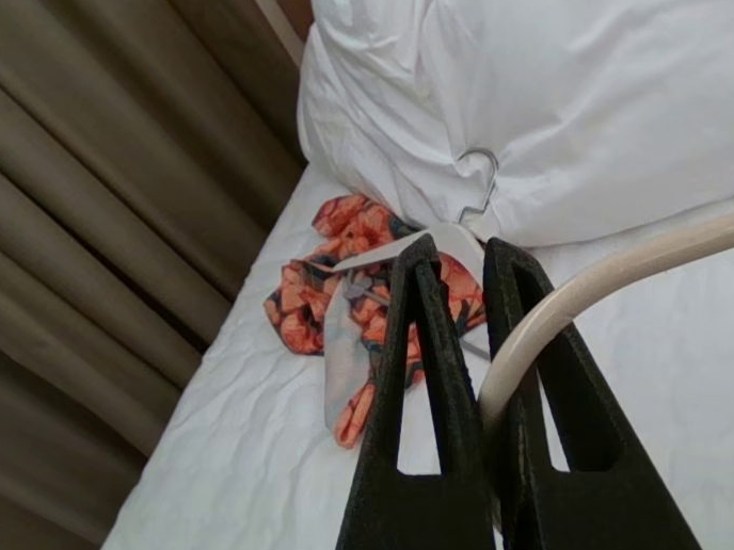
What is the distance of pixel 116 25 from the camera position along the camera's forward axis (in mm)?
1716

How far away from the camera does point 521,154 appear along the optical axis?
0.787 meters

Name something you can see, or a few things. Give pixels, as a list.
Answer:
- hanger [691,241]

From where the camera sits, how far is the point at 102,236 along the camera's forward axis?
1.583m

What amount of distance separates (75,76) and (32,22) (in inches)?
5.30

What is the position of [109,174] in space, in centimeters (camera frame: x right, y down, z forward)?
(-60.3, -23.8, 165.2)

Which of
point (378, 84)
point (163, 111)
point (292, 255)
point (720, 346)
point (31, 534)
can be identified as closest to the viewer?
point (720, 346)

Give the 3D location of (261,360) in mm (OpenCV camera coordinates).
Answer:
(-157, 130, 1043)

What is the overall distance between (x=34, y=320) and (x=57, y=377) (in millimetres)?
135

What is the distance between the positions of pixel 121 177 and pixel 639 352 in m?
1.348

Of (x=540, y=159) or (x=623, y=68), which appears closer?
(x=623, y=68)

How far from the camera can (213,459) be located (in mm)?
953

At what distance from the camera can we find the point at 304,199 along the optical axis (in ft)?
4.157

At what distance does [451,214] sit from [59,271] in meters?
1.019

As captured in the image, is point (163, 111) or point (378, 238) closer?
point (378, 238)

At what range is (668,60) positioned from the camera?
66.1 cm

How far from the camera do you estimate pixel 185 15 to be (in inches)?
76.03

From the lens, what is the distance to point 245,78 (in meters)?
1.974
